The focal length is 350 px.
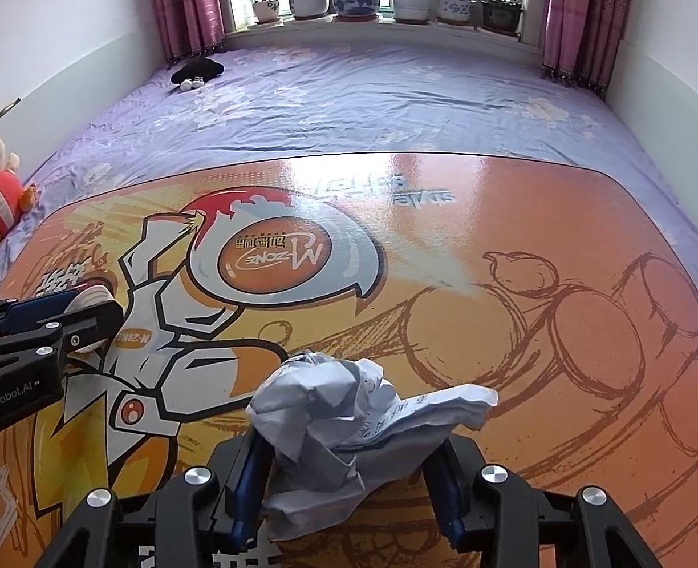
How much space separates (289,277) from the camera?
0.576 ft

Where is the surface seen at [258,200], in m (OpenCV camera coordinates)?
(-0.060, -0.057, 0.225)

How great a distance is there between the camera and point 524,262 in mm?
175

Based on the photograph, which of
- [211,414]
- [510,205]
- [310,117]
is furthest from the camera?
[310,117]

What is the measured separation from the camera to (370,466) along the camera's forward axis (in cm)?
8.5

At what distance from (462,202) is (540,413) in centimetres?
13.9

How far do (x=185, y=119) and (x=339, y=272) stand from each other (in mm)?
1116

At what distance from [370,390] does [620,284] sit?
0.172m

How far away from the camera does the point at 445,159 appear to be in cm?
25.1

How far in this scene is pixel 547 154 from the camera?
76.3 centimetres

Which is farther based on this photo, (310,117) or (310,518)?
(310,117)

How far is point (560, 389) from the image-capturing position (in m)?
0.125

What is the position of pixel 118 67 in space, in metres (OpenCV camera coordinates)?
(-1.050, -1.042, 1.129)

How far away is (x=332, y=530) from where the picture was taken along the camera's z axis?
0.318ft

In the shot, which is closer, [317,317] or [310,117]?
[317,317]

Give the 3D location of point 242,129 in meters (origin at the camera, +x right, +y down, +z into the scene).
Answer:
(-0.289, -0.431, 0.872)

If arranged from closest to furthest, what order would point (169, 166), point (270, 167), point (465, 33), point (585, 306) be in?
1. point (585, 306)
2. point (270, 167)
3. point (169, 166)
4. point (465, 33)

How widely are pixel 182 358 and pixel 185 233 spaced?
0.096m

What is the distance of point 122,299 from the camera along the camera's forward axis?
0.571ft

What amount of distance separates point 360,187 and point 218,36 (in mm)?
1805

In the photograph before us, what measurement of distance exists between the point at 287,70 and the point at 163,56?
2.734ft

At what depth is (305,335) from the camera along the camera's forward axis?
0.497ft

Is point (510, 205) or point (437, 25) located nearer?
point (510, 205)
